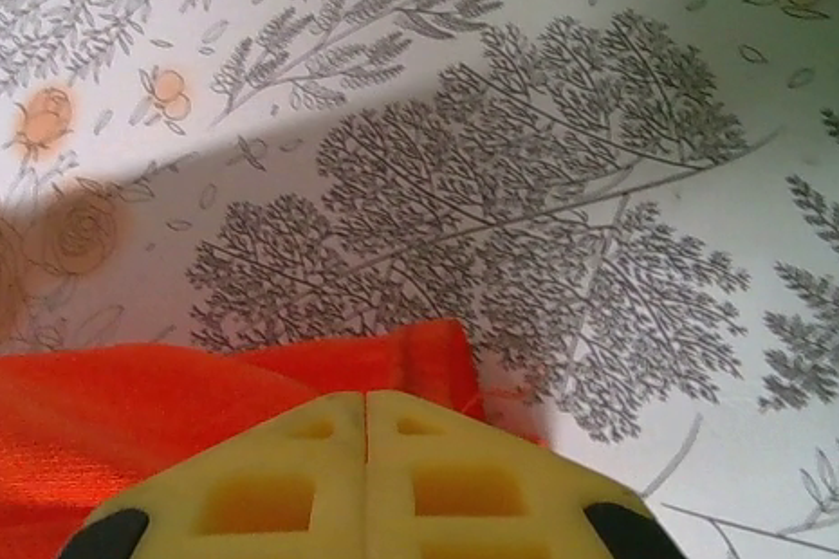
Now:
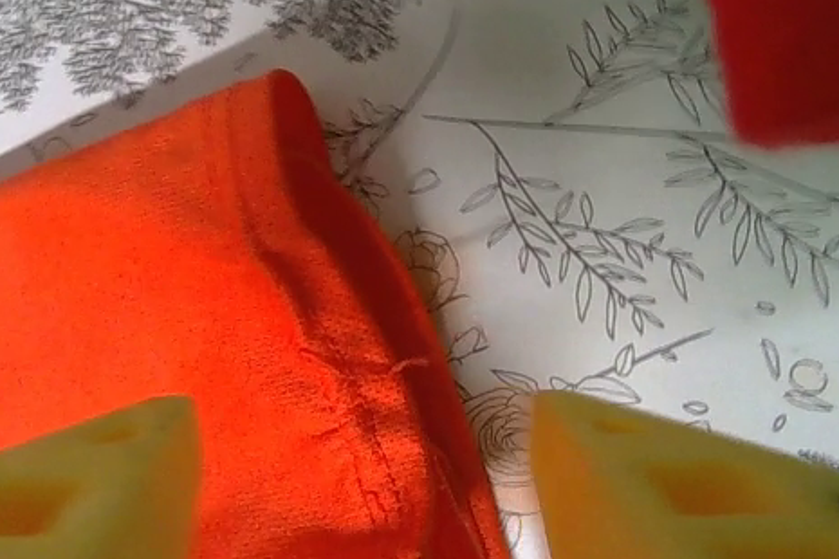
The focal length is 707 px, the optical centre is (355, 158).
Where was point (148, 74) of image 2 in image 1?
hidden
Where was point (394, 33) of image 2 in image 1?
[638, 422]
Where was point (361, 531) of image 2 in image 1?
out of view
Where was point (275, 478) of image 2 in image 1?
out of view
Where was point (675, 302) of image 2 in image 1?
out of view
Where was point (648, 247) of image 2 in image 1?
out of view
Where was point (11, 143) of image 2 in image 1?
hidden
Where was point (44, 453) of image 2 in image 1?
on the gripper
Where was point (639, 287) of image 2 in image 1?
out of view
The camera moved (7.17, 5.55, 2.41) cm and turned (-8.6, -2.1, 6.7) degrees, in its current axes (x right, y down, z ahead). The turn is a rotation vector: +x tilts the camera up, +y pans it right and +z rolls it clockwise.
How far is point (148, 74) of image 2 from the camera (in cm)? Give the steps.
Match in image 1: hidden, so can't triangulate
Depth by eye ≈ 16.6 cm
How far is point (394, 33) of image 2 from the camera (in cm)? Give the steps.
Match in image 1: (638, 422)
Lens distortion: small
Corrected for the turn = (638, 422) rotated by (8.6, 2.1, -6.7) degrees = (679, 275)
Disparity in x = 679 - 394 = 285 px
Pixels from centre = 679 - 355 = 324 px
Depth = (focal length * move right - pixels from centre * move ahead) / disparity = (707 * 7.17 - 324 * 2.41) / 285 = (5069.19 - 780.84) / 285 = 4288.35 / 285 = 15.0 cm
